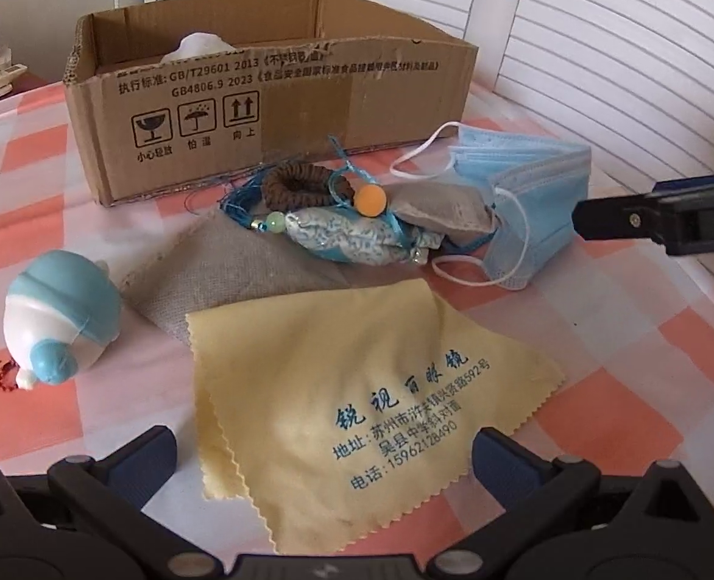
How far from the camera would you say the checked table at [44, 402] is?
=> roughly 14.4 centimeters
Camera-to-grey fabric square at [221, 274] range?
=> roughly 18.1 centimeters
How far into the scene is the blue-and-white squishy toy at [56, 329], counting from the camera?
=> roughly 13.0 centimeters
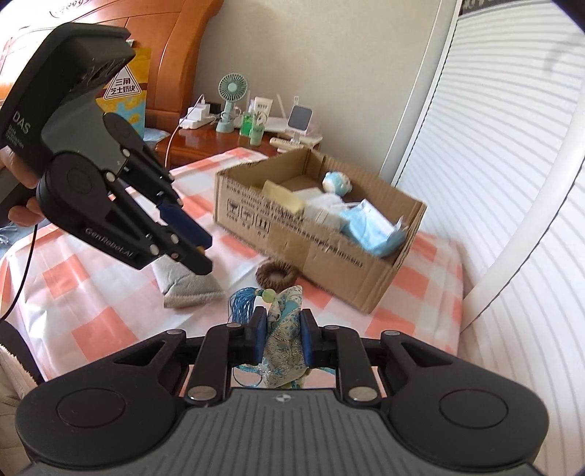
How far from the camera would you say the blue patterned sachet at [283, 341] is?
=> roughly 12.5 centimeters
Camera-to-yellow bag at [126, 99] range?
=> roughly 62.3 centimeters
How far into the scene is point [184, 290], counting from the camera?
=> roughly 27.0 centimeters
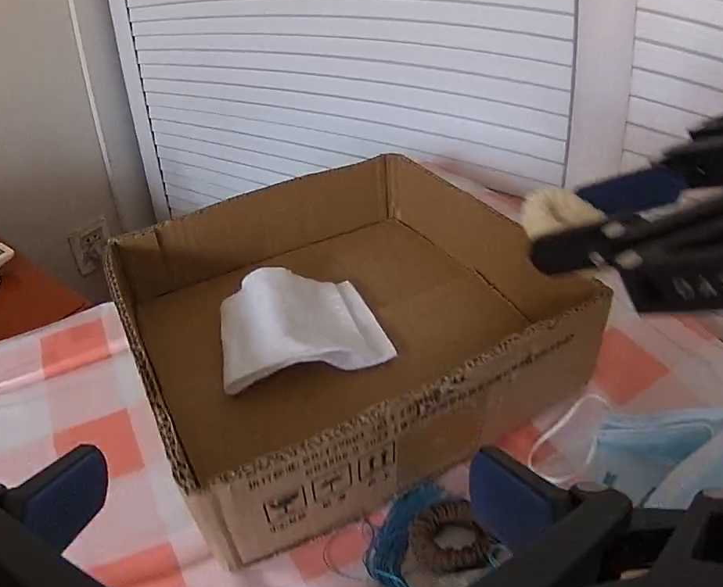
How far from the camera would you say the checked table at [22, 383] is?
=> roughly 38.1 centimeters
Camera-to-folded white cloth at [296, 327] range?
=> roughly 36.1 centimeters
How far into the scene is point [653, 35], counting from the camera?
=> roughly 39.7 centimeters
